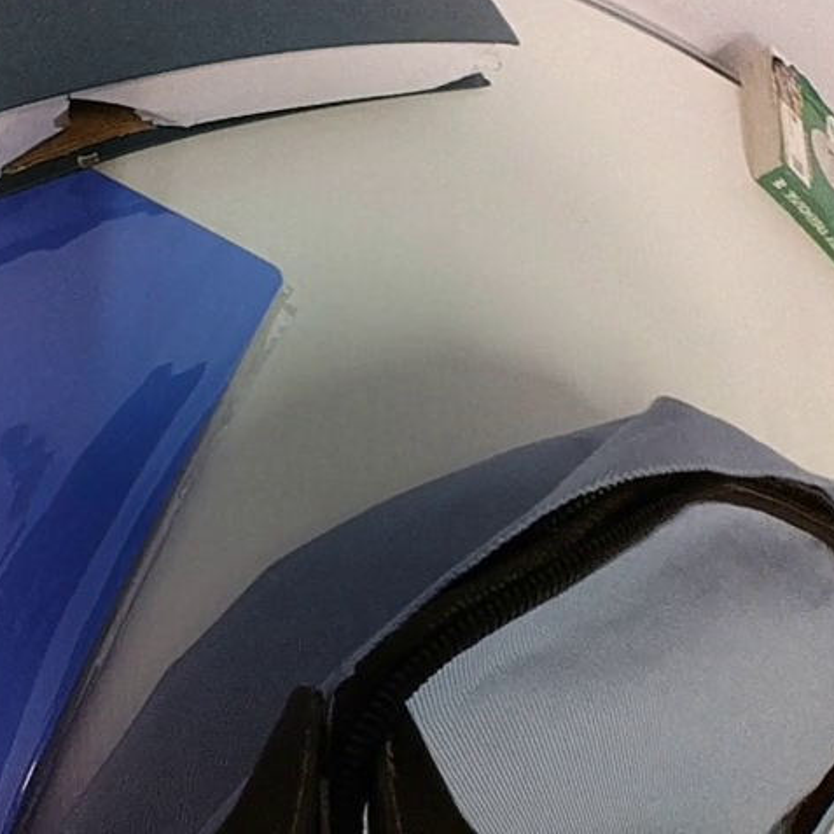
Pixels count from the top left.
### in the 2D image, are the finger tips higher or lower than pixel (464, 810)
higher

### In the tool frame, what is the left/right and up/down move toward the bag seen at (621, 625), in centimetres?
7.9 centimetres right / 3.9 centimetres down

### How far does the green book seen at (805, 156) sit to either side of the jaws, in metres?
0.294 metres right

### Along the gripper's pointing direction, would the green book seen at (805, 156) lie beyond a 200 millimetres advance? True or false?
true

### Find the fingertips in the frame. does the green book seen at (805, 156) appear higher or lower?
higher

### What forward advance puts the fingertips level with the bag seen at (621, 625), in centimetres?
5.0 centimetres

